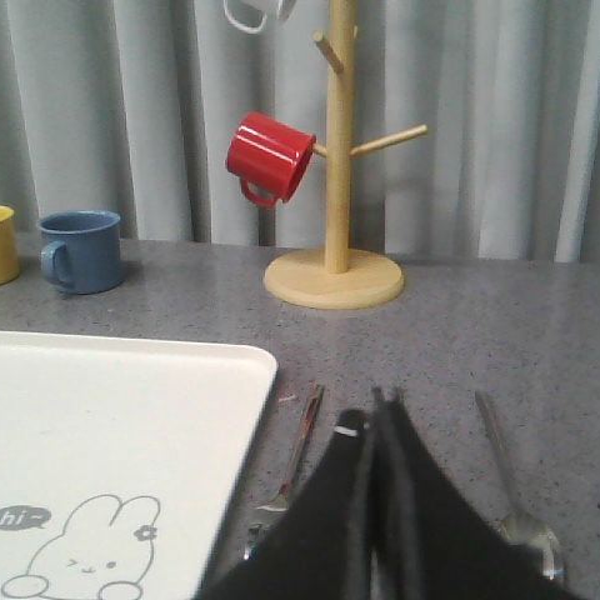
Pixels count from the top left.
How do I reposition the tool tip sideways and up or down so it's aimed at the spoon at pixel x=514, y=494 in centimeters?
Shift it 8.5cm right and 17.4cm down.
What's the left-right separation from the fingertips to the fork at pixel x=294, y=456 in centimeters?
Close to 4.9cm left.
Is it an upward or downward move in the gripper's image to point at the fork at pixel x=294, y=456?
Looks like down.
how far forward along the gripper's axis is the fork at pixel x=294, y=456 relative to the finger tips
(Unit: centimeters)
Approx. 23.1cm.
